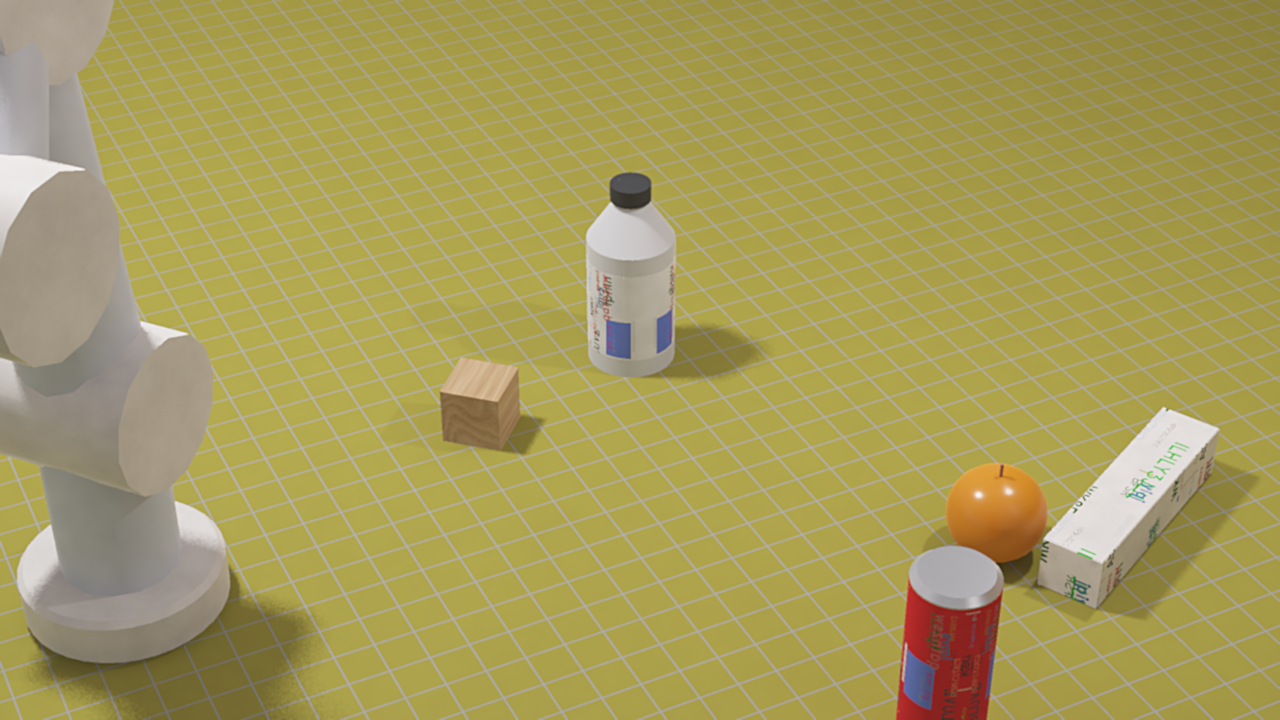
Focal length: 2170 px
Taking depth into account, the bottle at pixel [631, 282] and the box at pixel [1127, 507] are 1.3 ft apart.
Of the box at pixel [1127, 507] and the spot at pixel [43, 301], the shallower in depth is the spot at pixel [43, 301].
The segment joining the spot at pixel [282, 133] and the cube at pixel [480, 404] has a length of 1.6 ft.
distance from the spot at pixel [1201, 426] to the spot at pixel [1116, 477] is roughly 0.3 ft
From the spot at pixel [127, 548] to the spot at pixel [628, 613] it is 1.0 ft.
The cube at pixel [480, 404] has a depth from the camera of 5.0 ft.
In this photo, of the bottle at pixel [631, 282] and the spot at pixel [127, 548], the more distant one is the bottle at pixel [631, 282].
From the spot at pixel [43, 301] to the spot at pixel [141, 462] it is 0.8 ft.
